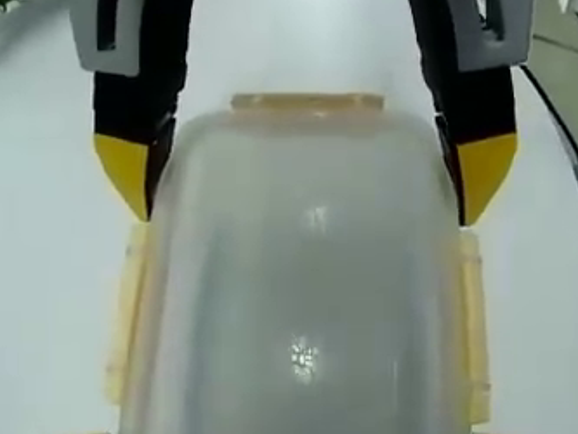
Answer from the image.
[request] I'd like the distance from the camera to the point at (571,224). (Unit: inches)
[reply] Estimated at 7.4 inches.
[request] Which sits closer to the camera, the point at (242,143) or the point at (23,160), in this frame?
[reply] Going with the point at (242,143).
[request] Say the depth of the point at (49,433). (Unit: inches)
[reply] Roughly 5.9 inches.
